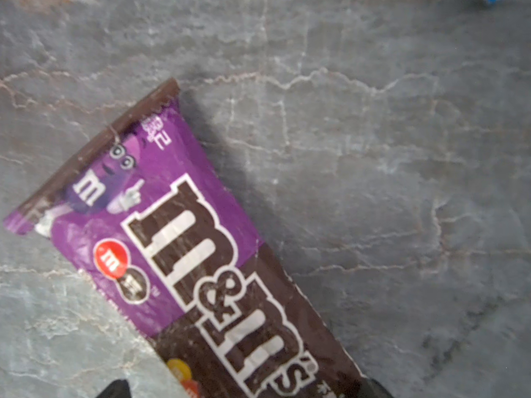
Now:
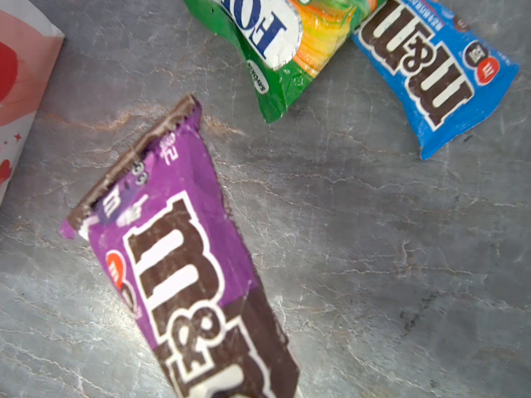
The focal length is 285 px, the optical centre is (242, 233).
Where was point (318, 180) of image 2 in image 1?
[252, 86]
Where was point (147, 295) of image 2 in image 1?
moved
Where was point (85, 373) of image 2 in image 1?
out of view
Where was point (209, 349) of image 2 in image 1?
moved
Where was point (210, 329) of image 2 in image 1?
moved
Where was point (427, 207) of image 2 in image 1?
[491, 121]
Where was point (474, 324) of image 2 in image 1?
out of view
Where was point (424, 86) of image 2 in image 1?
out of view
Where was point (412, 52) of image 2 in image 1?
out of view
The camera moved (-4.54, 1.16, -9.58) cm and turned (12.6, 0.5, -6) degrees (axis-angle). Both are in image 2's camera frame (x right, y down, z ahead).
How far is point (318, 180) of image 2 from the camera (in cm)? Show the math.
In image 1: (252, 86)
Lens distortion: small, but non-square pixels can throw off triangulation
Depth by eye ≈ 19.4 cm
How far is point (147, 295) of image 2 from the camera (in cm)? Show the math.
In image 1: it moved, so can't triangulate
Depth by eye ≈ 7.0 cm
